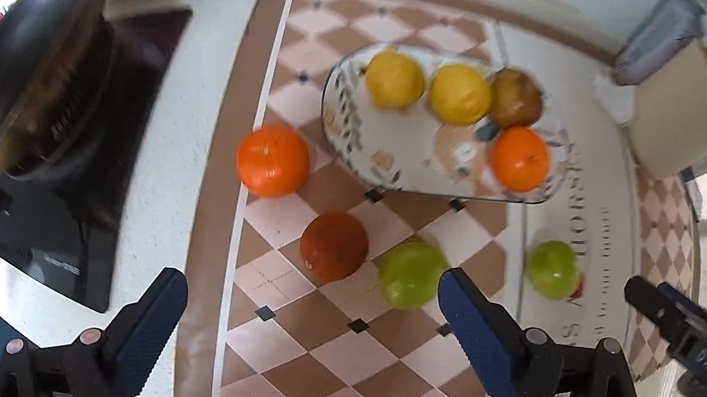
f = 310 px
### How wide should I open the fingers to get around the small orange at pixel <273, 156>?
0.062 meters

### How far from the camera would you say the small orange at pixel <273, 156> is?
0.249 meters

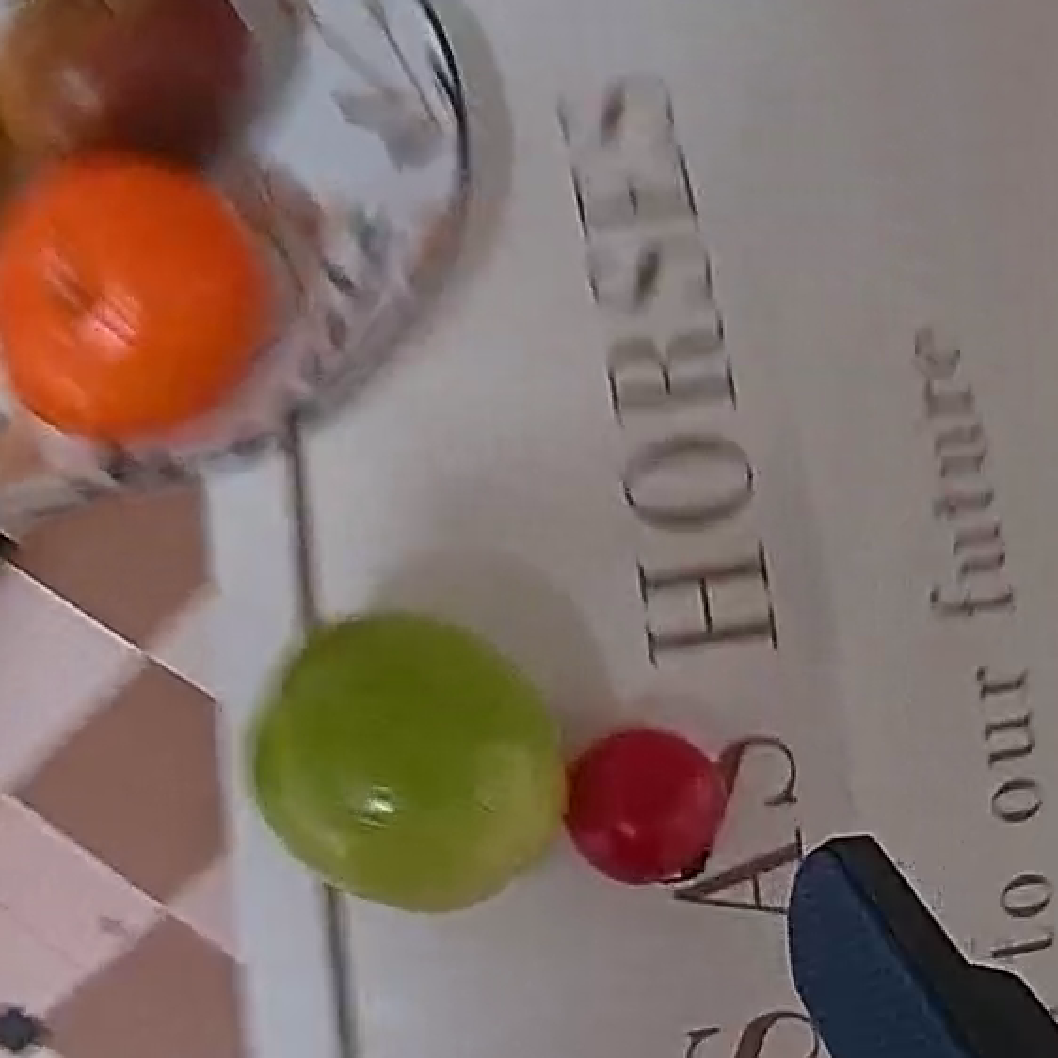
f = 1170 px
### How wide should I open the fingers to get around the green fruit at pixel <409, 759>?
0.058 meters

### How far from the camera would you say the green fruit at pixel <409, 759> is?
0.202 meters

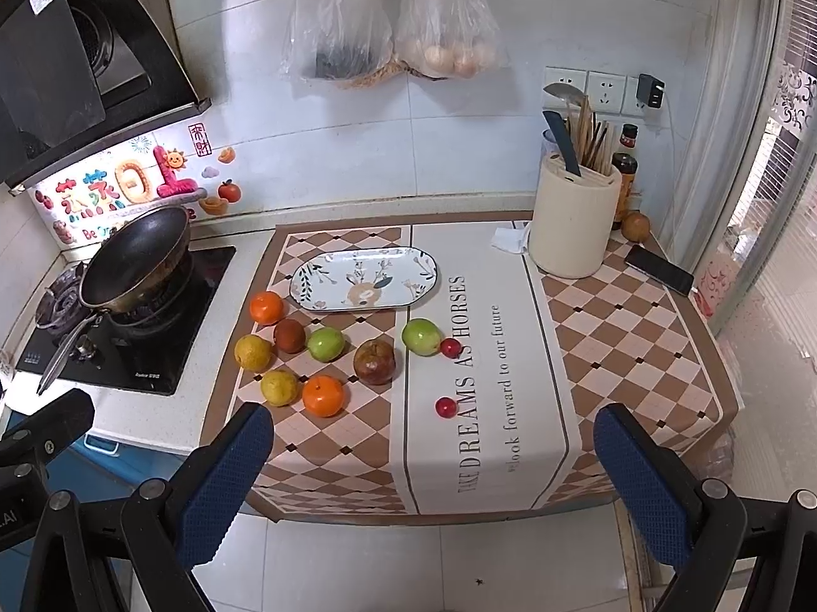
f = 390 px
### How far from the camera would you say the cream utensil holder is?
0.610 meters

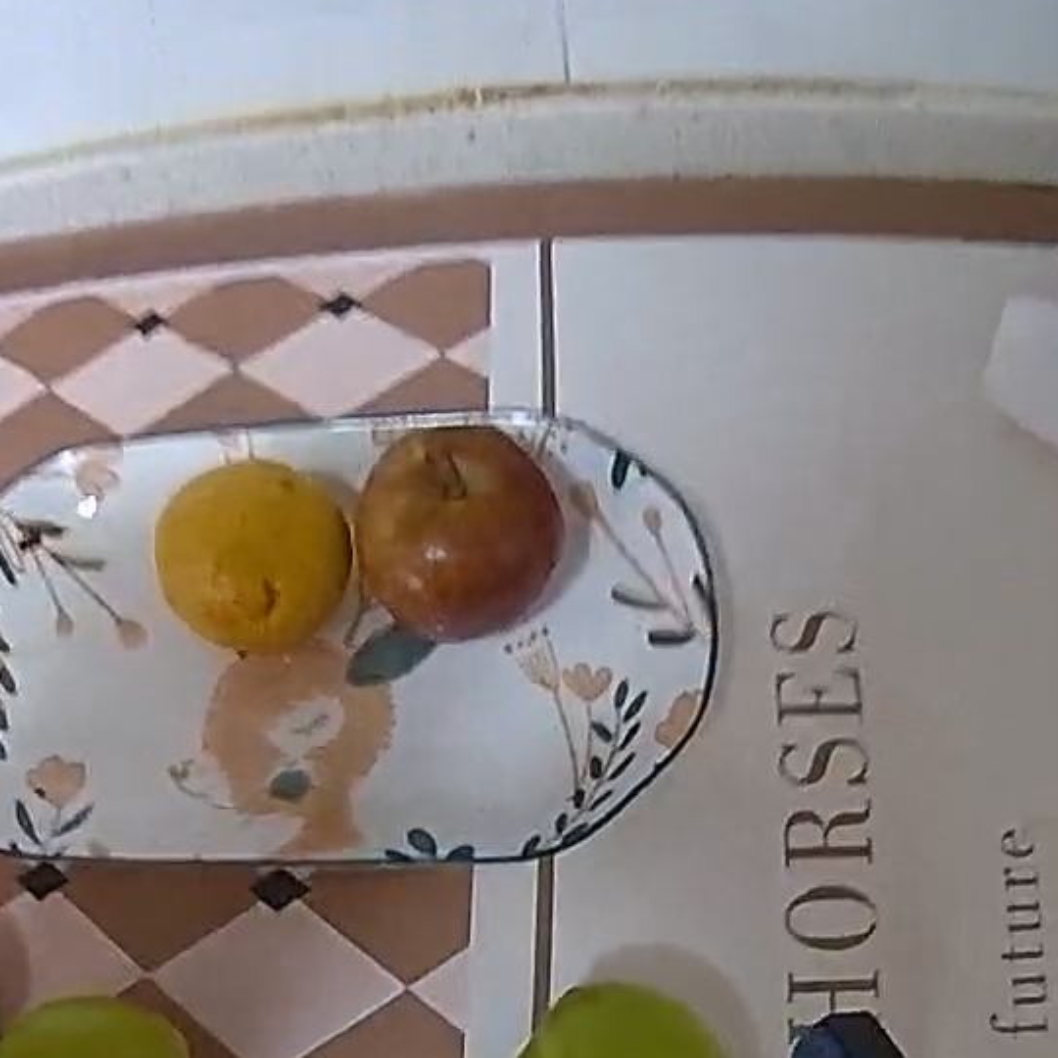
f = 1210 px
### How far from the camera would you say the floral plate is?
0.412 meters

